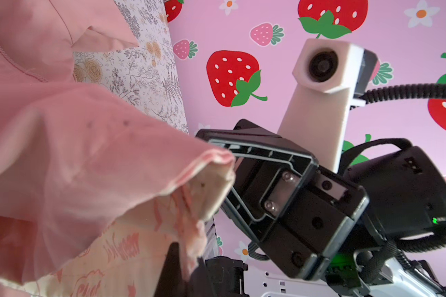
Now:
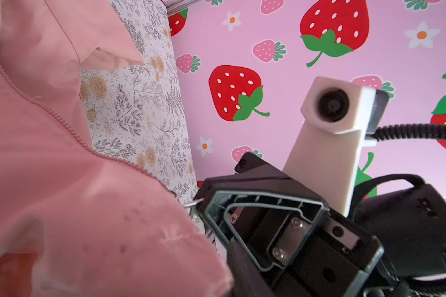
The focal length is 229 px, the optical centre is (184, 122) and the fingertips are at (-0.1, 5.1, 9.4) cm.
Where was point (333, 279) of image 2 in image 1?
[321, 226]
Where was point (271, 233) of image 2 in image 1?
[264, 187]
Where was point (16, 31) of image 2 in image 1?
[7, 9]
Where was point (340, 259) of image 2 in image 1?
[328, 208]
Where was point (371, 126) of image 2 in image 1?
[360, 86]
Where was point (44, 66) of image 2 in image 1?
[37, 43]
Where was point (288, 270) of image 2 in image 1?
[279, 221]
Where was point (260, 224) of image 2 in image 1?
[254, 180]
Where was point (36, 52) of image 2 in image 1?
[28, 29]
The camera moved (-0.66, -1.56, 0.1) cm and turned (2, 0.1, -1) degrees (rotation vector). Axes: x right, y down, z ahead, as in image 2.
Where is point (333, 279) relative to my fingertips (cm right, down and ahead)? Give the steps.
In image 1: (321, 226)
Lens distortion: small, but non-square pixels can throw off triangulation
Depth by eye ≈ 13.5 cm
Right of the camera ≈ 8.8 cm
Down from the camera ≈ 8.6 cm
Offset = (right, down, depth) − fingertips = (8.8, 8.6, 13.5) − (-0.1, 5.1, 9.4) = (8.9, 3.5, 4.1) cm
Between the fingers? no
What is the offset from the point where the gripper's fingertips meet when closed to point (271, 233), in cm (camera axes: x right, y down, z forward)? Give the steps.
In image 1: (264, 187)
Lens distortion: small, but non-square pixels can throw off triangulation
Depth by eye ≈ 14.4 cm
Right of the camera ≈ 5.5 cm
Down from the camera ≈ 6.5 cm
Offset = (right, down, depth) − fingertips = (5.5, 6.5, 14.4) − (-0.1, 5.1, 9.4) = (5.6, 1.4, 5.0) cm
Between the fingers? no
